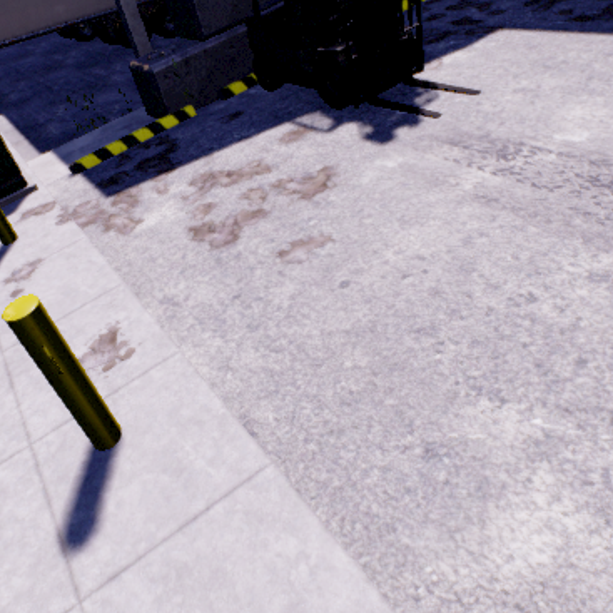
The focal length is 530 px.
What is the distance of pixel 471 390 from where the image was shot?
3524 millimetres

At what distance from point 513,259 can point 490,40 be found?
4.92 m

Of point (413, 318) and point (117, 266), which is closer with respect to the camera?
point (413, 318)

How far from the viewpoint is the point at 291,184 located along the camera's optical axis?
589cm

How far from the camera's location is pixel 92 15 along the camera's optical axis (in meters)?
14.6

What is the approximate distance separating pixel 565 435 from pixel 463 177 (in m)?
2.83

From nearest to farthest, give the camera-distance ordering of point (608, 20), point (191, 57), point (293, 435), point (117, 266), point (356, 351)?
point (293, 435)
point (356, 351)
point (117, 266)
point (608, 20)
point (191, 57)

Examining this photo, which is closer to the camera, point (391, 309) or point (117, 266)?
point (391, 309)

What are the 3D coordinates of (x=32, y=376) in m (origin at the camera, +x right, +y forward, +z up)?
(-2.23, 4.08, -0.57)

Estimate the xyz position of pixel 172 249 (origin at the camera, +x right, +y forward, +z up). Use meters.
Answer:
(-1.40, 5.37, 0.59)

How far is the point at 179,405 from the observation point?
11.9 ft

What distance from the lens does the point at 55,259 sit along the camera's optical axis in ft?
17.8

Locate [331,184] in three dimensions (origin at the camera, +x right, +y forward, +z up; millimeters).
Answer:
(231, 5709, 1303)

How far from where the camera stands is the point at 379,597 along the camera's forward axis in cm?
260

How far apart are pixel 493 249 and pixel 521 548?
2319 millimetres

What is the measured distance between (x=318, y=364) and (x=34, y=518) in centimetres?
208

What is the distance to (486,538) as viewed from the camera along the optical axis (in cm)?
287

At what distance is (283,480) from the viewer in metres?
3.09

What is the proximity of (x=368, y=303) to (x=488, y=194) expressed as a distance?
1.67m

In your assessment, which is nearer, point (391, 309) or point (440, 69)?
point (391, 309)

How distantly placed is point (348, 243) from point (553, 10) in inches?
229

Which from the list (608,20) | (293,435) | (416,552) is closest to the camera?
(416,552)

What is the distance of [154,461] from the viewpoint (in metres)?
3.31
